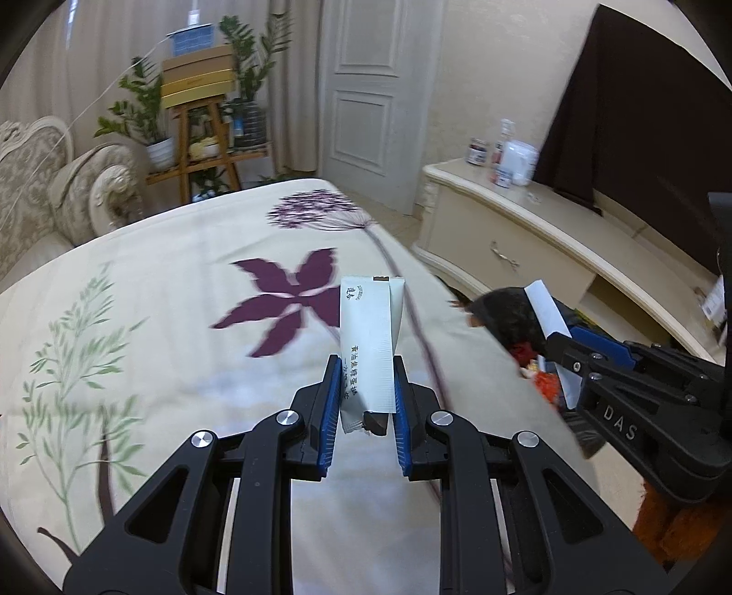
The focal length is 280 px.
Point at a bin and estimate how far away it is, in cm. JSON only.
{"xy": [503, 311], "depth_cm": 38.9}
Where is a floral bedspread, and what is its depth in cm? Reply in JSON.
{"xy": [159, 284], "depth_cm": 21.7}
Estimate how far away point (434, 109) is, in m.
1.229
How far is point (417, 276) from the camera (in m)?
0.243
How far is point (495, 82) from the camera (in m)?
0.931
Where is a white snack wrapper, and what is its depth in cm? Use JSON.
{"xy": [370, 338], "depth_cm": 12.3}
